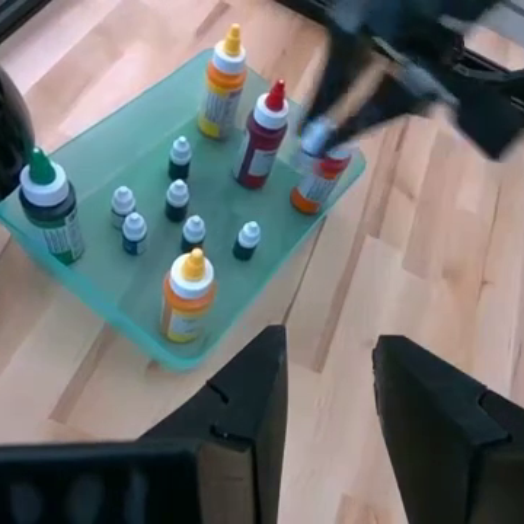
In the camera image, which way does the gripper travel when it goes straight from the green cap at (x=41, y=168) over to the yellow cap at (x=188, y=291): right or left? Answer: right
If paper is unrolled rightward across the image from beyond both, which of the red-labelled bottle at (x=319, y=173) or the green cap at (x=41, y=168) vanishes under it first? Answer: the green cap
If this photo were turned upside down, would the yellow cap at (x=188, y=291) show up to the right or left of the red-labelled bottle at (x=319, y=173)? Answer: right
